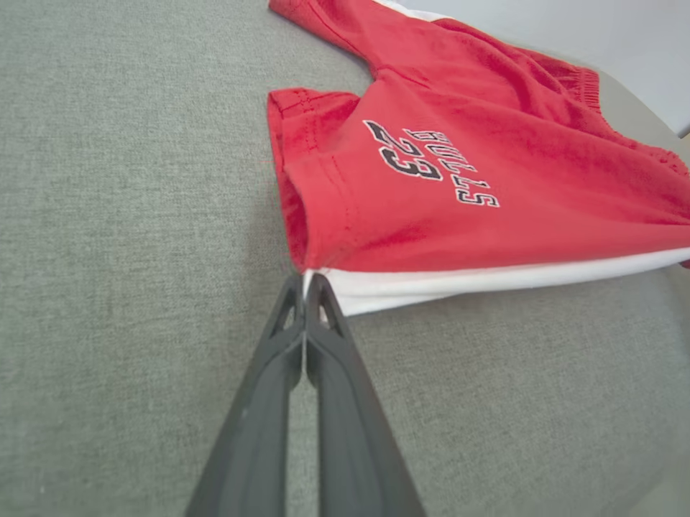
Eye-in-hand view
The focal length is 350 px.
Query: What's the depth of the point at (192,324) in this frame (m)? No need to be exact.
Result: 0.12 metres or so.
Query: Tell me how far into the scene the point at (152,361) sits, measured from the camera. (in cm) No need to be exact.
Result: Estimated at 11 centimetres.
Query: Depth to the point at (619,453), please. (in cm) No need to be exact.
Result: Roughly 19 centimetres from the viewpoint.
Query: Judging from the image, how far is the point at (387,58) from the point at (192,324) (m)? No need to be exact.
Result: ~0.21 metres
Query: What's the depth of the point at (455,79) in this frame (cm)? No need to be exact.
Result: 26 centimetres.
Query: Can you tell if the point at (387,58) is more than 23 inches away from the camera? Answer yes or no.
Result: no
